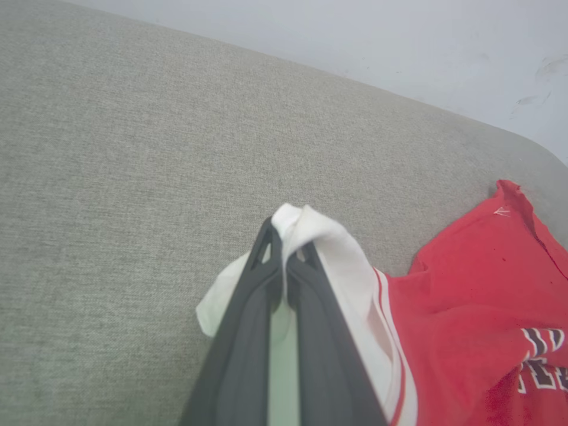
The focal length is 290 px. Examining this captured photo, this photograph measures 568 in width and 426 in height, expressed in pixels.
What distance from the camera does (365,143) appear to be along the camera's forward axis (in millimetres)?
300

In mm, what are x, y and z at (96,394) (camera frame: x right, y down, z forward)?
(-83, 81, 130)

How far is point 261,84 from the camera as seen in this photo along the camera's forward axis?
0.31m

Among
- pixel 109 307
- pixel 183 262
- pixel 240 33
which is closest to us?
pixel 109 307

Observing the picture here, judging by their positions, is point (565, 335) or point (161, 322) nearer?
point (161, 322)

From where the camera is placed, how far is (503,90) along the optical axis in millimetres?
654

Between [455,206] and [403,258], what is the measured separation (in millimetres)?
110

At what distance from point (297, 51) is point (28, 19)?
0.41 meters

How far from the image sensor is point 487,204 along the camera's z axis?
0.29 metres

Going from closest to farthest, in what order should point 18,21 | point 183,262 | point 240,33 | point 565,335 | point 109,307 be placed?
point 109,307, point 183,262, point 565,335, point 18,21, point 240,33

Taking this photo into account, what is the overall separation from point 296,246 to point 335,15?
21.98 inches

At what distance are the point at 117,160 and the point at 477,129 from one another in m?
0.51

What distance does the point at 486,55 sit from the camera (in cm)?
58.3

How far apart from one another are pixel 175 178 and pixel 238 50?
23.4cm

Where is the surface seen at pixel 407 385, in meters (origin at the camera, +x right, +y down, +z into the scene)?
(0.071, 0.100, 0.166)

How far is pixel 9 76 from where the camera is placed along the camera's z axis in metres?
0.21

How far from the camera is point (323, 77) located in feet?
1.24

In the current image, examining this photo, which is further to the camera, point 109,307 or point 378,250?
point 378,250

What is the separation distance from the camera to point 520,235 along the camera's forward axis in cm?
29.2

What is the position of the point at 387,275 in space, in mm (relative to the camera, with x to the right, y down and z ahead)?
(74, 45, 207)

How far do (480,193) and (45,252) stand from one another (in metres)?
0.38

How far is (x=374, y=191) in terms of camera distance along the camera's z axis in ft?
0.84

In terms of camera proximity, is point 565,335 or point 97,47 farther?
point 97,47
